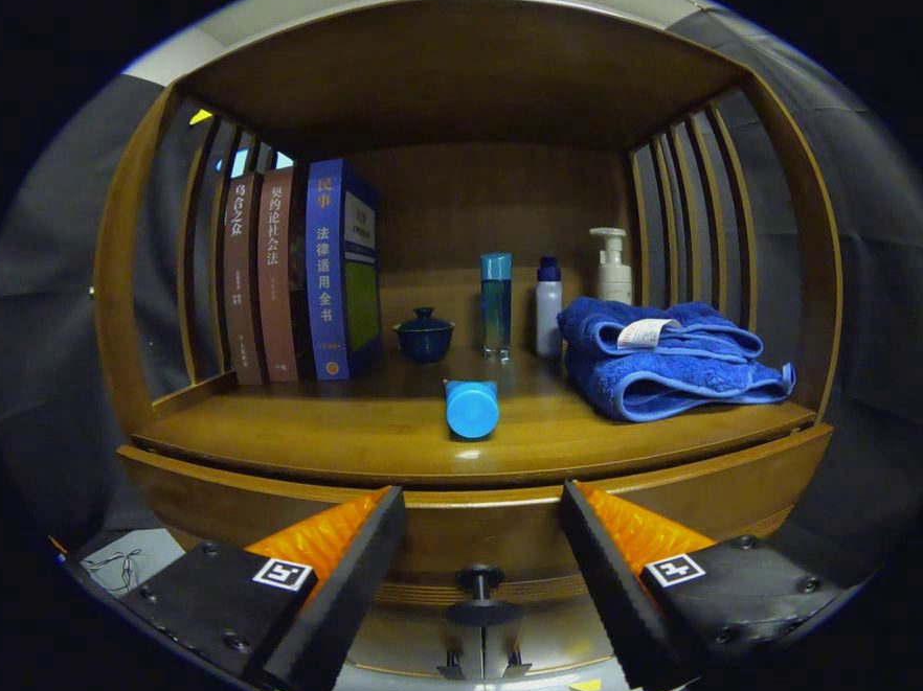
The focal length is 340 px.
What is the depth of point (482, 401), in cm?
20.4
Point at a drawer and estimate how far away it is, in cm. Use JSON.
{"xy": [482, 526], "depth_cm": 14.0}
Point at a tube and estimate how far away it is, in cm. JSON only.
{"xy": [473, 409], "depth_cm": 20.5}
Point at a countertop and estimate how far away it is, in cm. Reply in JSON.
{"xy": [327, 425], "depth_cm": 22.6}
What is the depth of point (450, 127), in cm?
39.7
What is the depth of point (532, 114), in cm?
36.0
